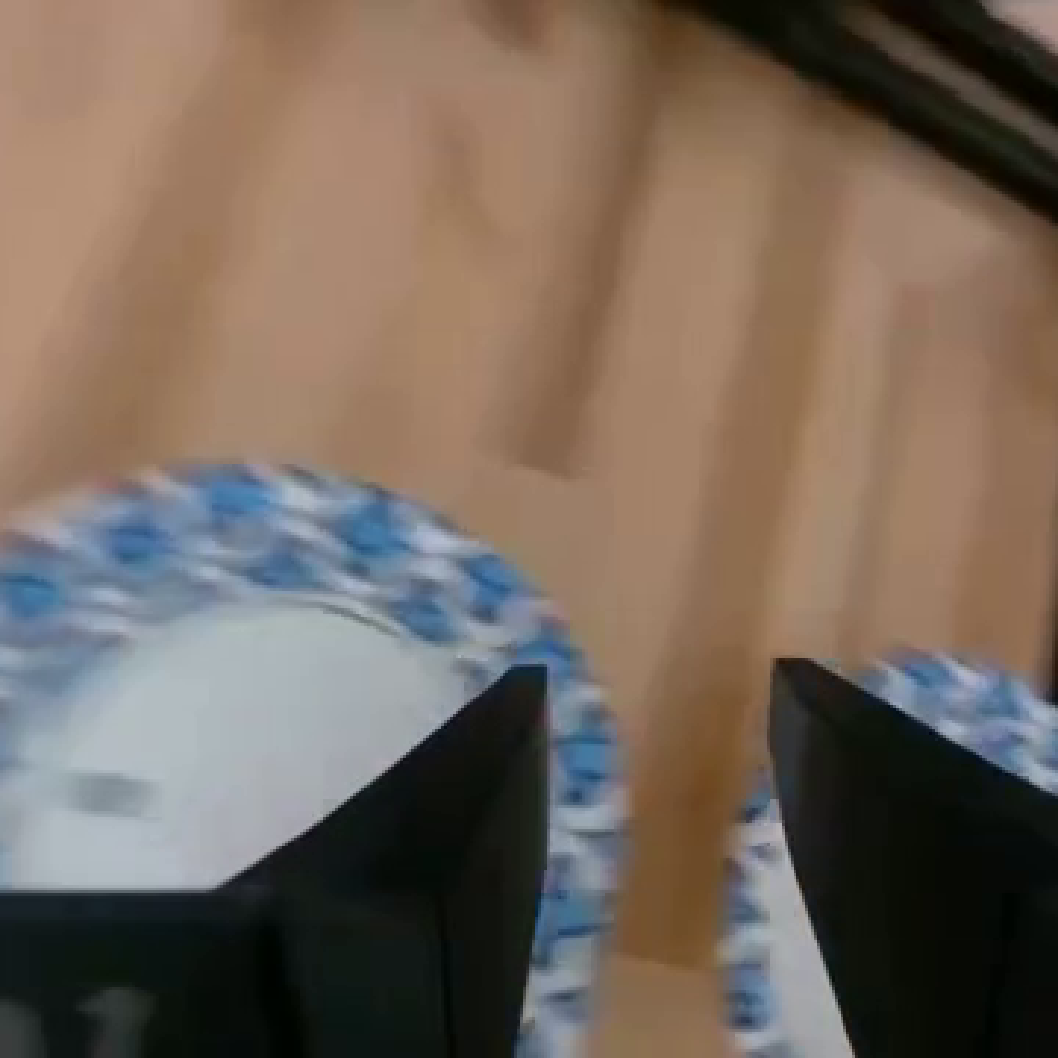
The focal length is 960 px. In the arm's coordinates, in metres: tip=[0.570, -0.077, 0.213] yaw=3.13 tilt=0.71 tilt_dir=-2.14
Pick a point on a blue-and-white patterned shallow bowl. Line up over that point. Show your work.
Blue-and-white patterned shallow bowl: pixel (183, 542)
Spot straight below the gripper: (346, 742)
Error right in the picture ≈ -0.048 m
Error up in the picture ≈ 0.049 m
Picture right, in the arm's axes = (cos(yaw), sin(yaw)) = (cos(3.13), sin(3.13)) = (-1.000, 0.012)
Picture up, in the arm's axes = (-sin(yaw), cos(yaw)) = (-0.012, -1.000)
Move = error right × picture right + error up × picture up = -0.048 × (-1.000, 0.012) + 0.049 × (-0.012, -1.000) = (0.047, -0.050) m
Target = tip + move = (0.570, -0.077) + (0.047, -0.050) = (0.617, -0.127) m
Length of the move = √(0.047² + (-0.050)²) = 0.069 m
Lined up before the move (within 0.02 m)? 0.069 ≥ 0.02, so no
